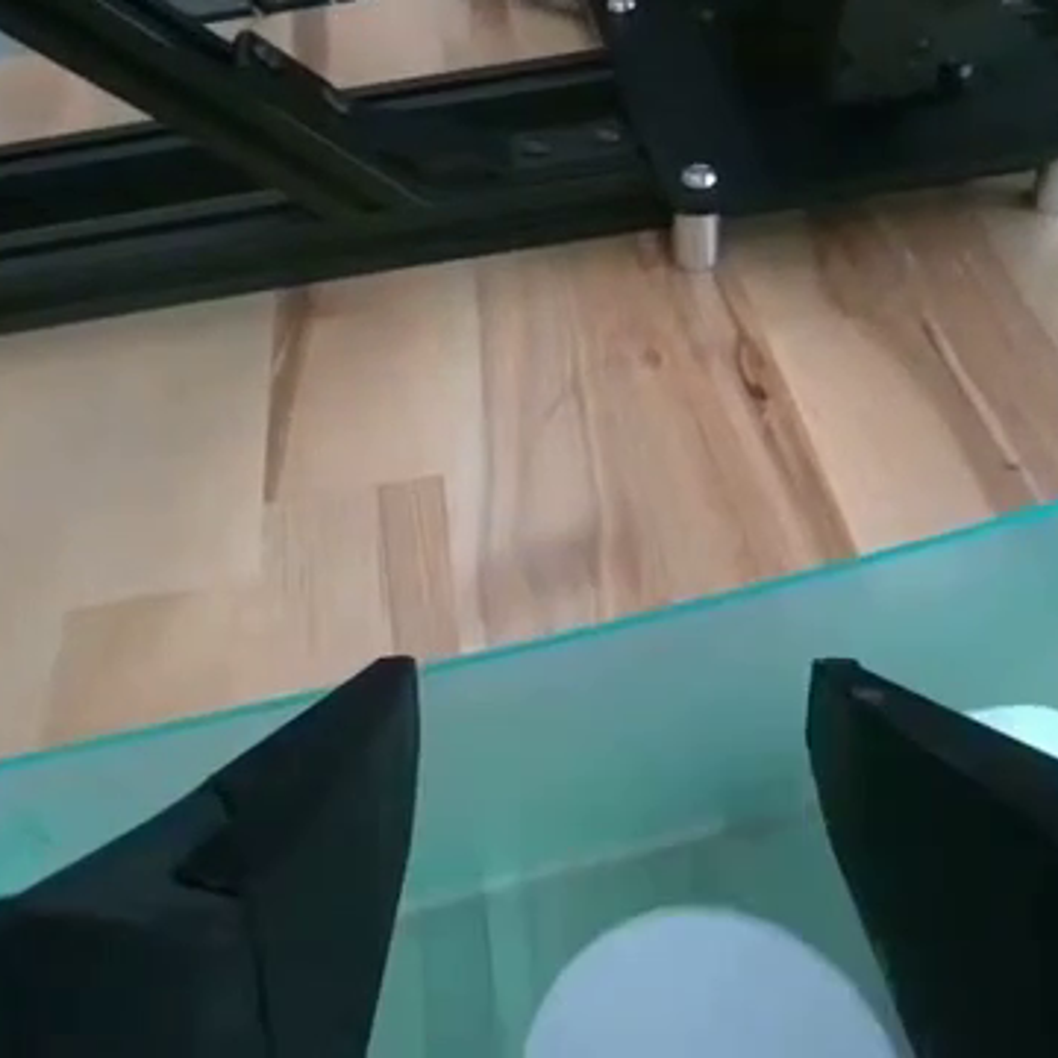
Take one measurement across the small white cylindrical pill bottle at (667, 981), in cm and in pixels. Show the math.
True size ≈ 2.8 cm
Edges: (553, 981), (850, 981)
Apparent size = 850 − 553 = 297 px
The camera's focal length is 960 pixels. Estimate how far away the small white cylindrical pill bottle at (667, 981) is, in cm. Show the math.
Distance = focal length × true size ÷ apparent size = 960 × 2.8 ÷ 297 = 9.1 cm
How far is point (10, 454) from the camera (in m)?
0.248
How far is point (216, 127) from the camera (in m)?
0.239
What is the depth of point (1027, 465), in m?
0.217
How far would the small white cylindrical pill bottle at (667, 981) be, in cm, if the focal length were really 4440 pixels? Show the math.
Distance = focal length × true size ÷ apparent size = 4440 × 2.8 ÷ 297 = 41.9 cm
